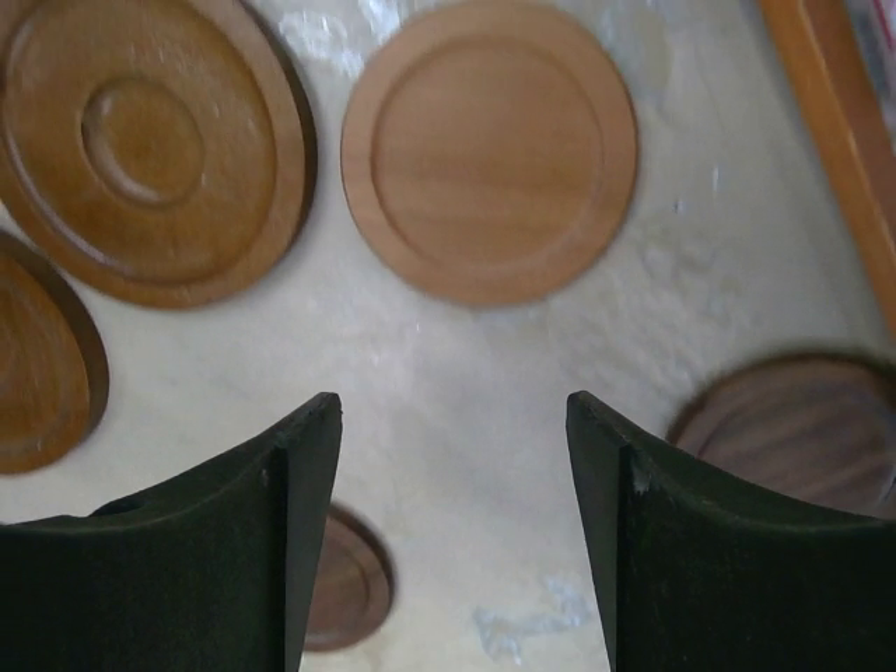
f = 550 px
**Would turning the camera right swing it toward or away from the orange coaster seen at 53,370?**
away from

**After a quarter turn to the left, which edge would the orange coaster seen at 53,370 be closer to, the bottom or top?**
bottom

